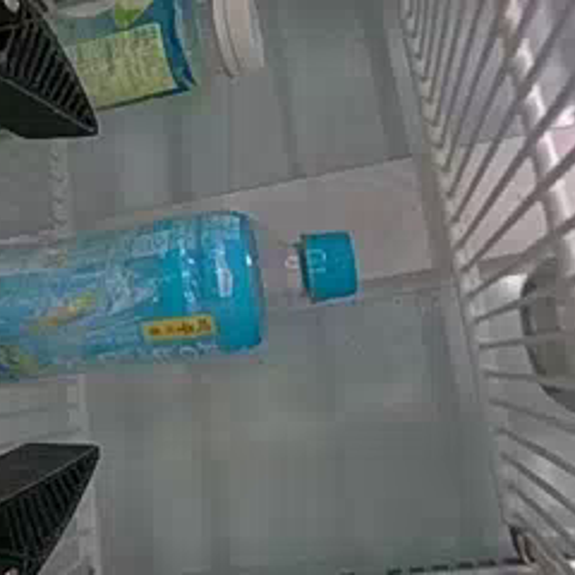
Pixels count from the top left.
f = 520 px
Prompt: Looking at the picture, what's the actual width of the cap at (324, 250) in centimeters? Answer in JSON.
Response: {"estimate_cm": 2.2}

